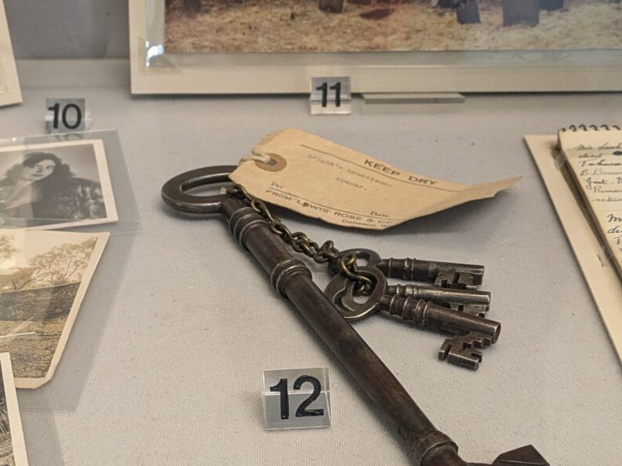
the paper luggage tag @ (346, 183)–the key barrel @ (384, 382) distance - 10.1 cm
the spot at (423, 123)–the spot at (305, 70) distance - 4.8 cm
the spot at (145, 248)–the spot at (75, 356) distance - 5.5 cm
